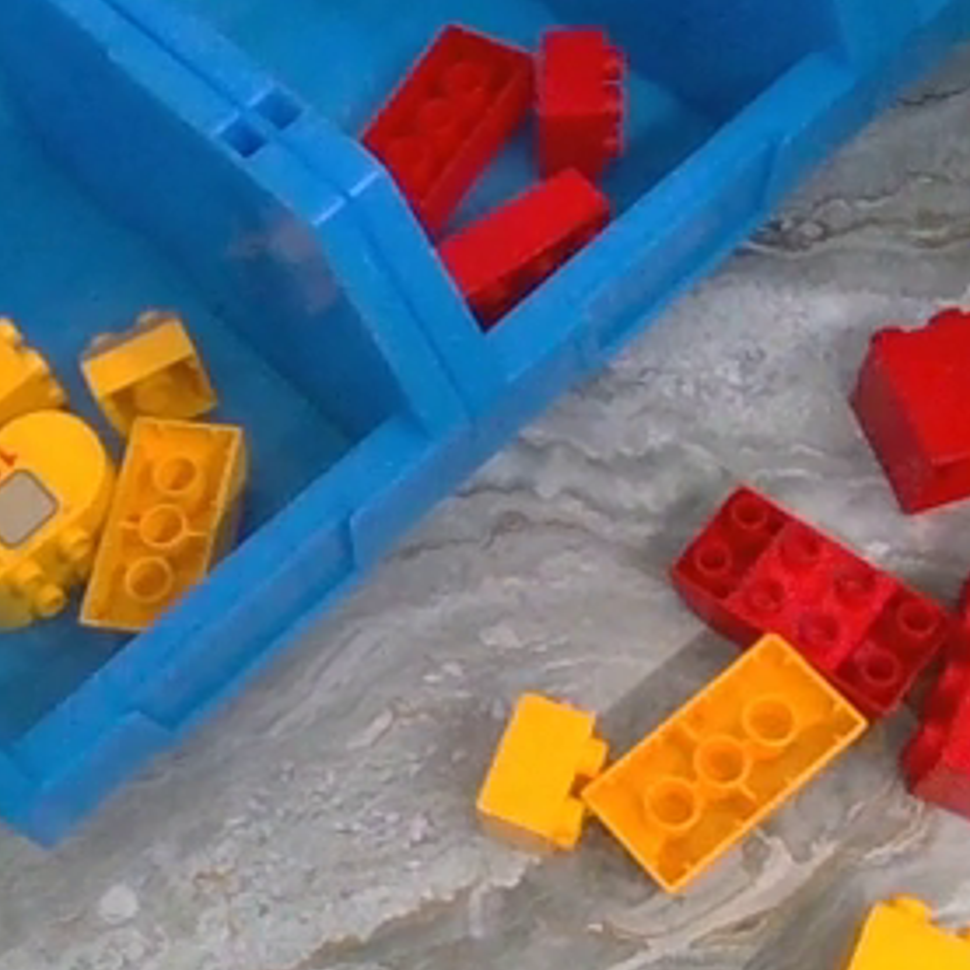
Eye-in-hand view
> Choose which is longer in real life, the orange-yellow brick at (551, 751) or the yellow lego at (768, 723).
The yellow lego.
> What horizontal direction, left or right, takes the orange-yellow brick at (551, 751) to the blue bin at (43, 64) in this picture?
Left.
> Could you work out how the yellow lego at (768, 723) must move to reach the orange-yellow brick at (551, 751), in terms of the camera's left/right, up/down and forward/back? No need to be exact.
Left by 2 inches, down by 0 inches, back by 0 inches.
